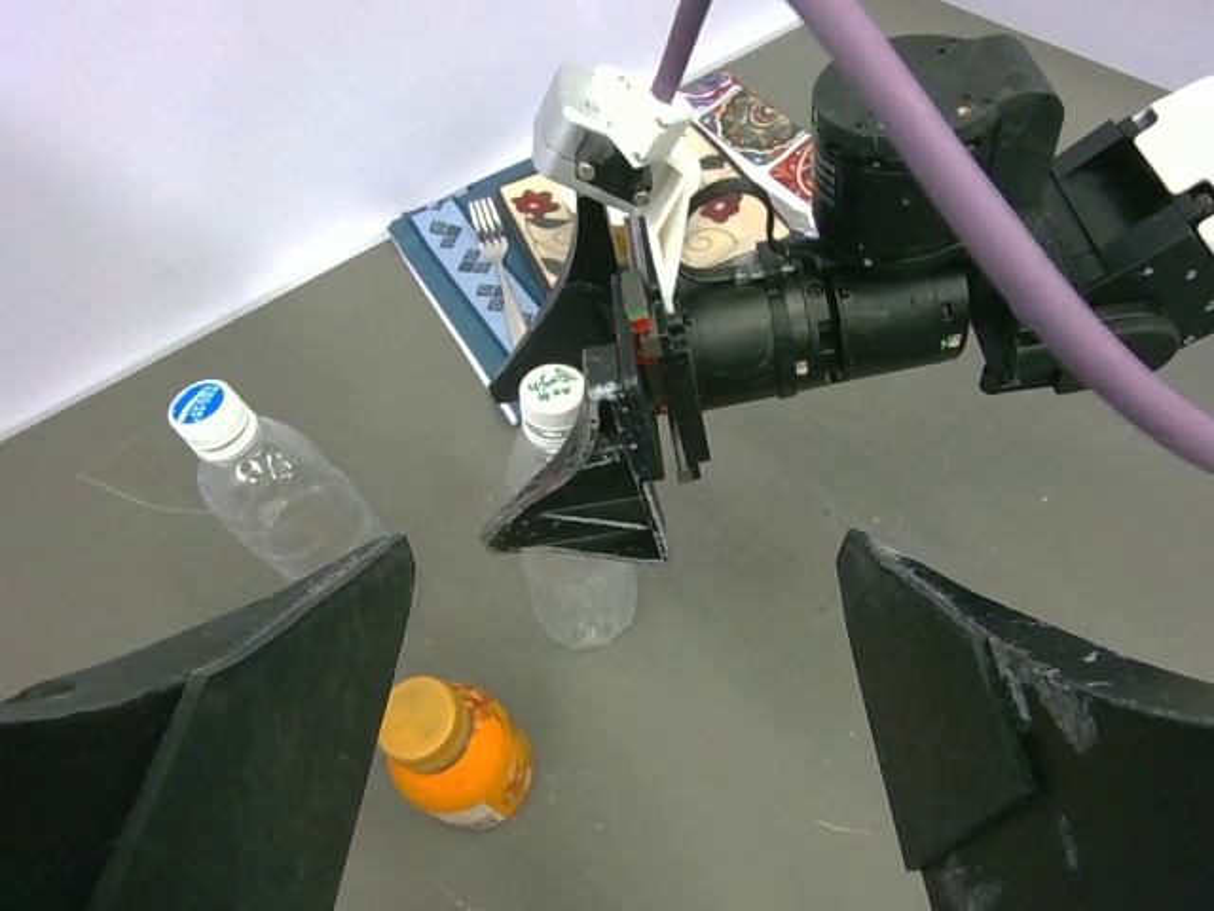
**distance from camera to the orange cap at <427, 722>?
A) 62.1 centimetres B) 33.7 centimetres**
B

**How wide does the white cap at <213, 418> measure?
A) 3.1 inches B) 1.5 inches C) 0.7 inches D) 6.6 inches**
B

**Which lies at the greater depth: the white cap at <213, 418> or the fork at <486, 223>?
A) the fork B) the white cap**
A

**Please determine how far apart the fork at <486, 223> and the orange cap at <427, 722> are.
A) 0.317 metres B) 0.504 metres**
B

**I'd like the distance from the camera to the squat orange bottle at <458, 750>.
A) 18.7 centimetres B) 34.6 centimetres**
B

